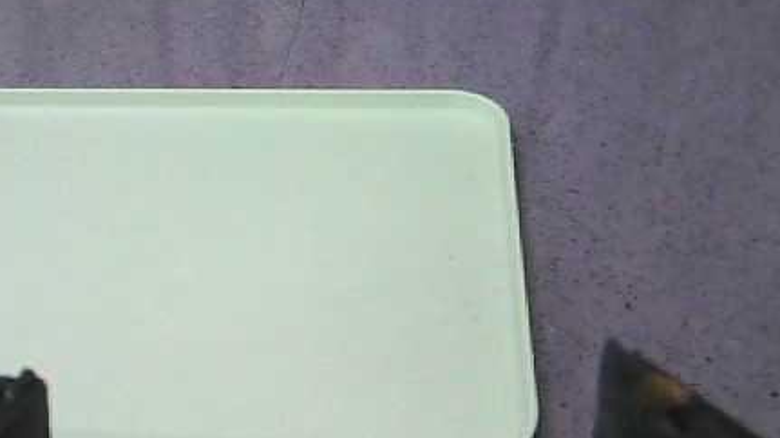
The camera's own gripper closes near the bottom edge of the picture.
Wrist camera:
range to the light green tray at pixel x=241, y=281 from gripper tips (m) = 0.31
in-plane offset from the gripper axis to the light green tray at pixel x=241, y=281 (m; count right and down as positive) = [-0.03, 0.12]
